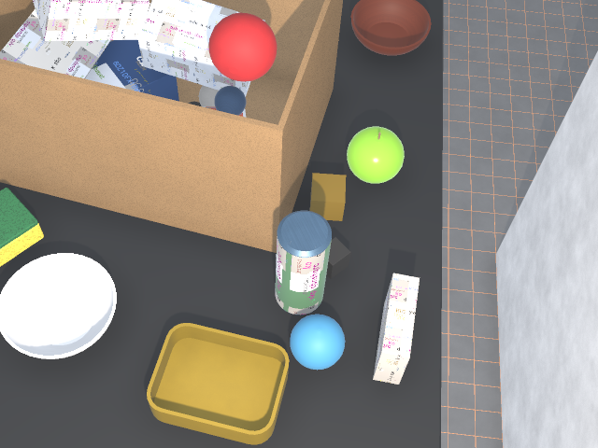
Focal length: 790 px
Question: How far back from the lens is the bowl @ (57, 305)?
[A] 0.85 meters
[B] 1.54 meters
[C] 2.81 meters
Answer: A

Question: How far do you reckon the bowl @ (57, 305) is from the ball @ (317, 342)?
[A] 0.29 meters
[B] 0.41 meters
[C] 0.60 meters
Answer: A

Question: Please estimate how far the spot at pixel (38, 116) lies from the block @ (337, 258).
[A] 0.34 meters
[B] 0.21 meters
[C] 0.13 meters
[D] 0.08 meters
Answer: A

